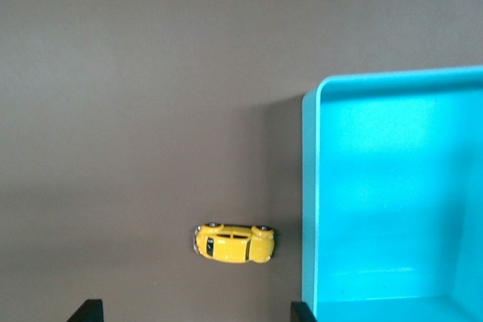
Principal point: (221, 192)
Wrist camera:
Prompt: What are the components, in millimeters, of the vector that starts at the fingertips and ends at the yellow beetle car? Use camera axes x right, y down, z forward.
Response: (10, 5, 247)

